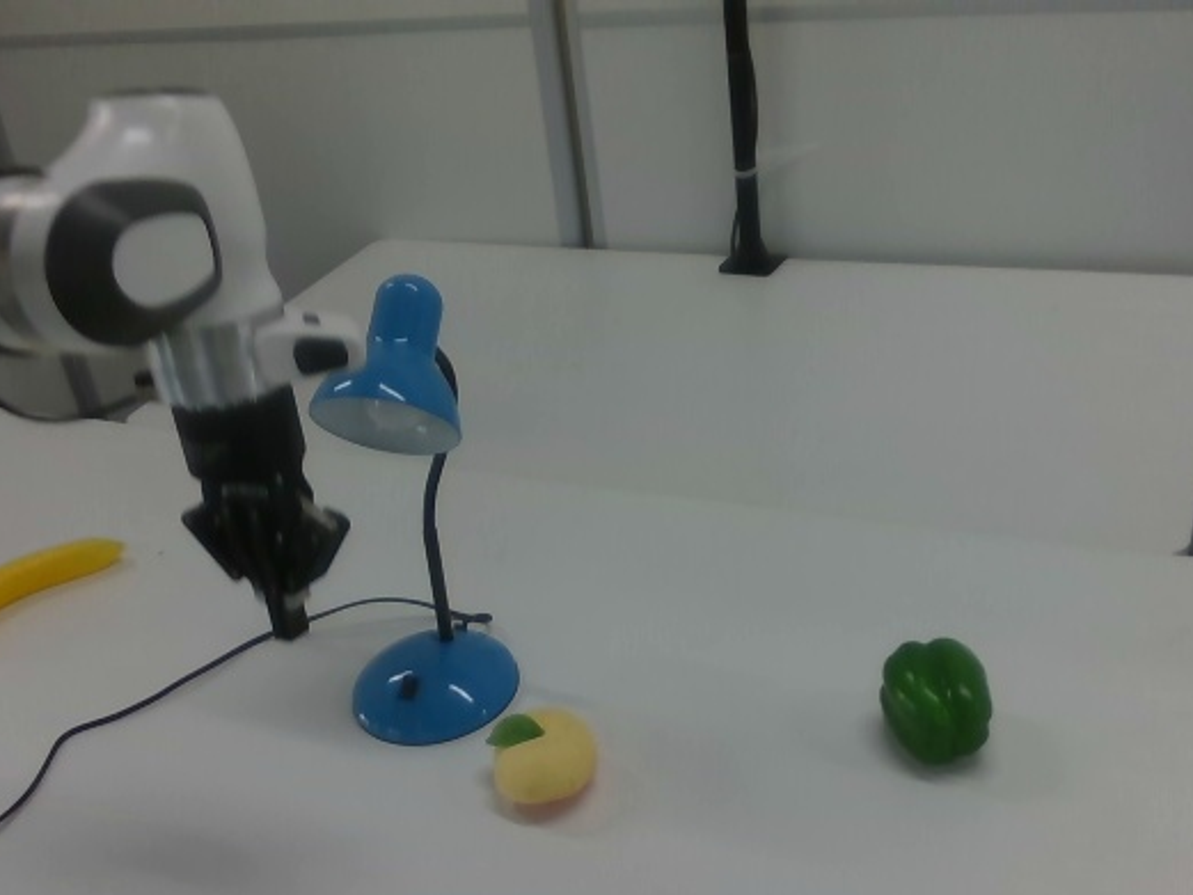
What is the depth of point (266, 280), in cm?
83.4
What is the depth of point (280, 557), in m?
0.903
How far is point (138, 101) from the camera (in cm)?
75.9
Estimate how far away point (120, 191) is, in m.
0.727
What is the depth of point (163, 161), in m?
0.759
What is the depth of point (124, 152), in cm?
74.5
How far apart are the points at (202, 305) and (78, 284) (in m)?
0.099
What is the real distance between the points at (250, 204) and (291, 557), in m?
0.230
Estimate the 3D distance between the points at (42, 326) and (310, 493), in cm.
20.7
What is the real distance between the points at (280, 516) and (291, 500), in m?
0.016
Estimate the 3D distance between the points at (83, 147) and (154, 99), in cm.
4.8
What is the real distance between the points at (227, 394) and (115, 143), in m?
0.155
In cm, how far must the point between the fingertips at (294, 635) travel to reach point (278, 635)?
1.3
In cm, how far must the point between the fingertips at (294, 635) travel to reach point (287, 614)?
2.3
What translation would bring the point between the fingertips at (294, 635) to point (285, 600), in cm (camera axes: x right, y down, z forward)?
-0.1, -2.4, -2.3
